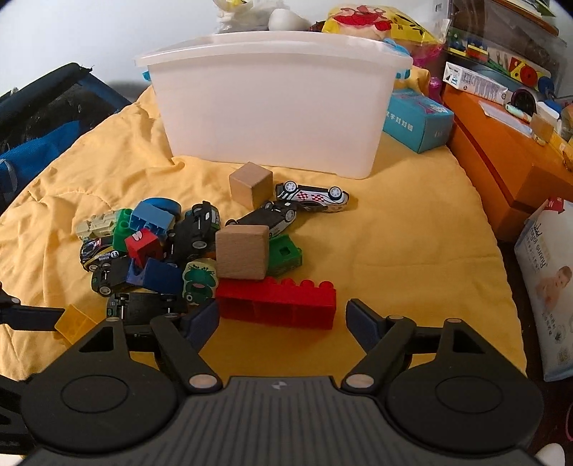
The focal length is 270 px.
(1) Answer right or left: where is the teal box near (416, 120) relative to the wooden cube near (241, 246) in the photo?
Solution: right
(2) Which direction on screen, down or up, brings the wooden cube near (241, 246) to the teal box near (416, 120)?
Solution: up
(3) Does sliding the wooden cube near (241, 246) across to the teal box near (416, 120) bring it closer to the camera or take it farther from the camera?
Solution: farther
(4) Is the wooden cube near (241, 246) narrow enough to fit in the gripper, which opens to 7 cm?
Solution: yep
